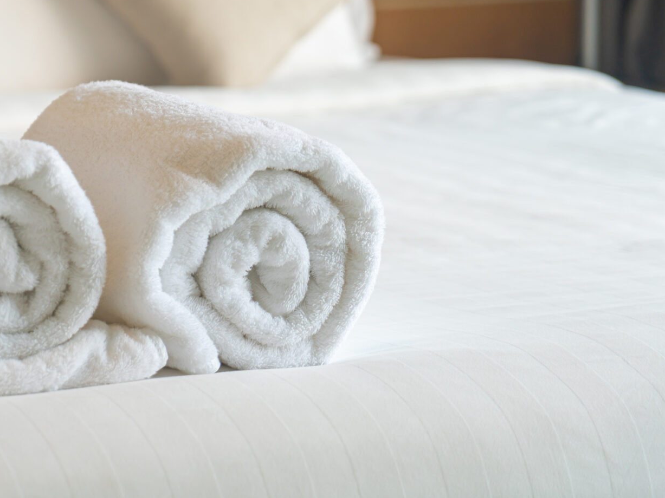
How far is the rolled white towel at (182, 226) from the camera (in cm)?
220.4
